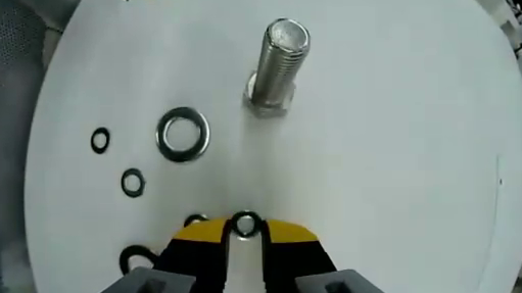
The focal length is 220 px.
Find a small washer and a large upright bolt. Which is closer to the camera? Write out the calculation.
Small washer: at (246, 223), depth ≈ 12.1 cm
Large upright bolt: at (275, 70), depth ≈ 9.2 cm
Depths: 9.2 < 12.1
Closer: large upright bolt
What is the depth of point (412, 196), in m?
0.123
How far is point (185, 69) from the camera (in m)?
0.145
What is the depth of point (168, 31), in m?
0.154
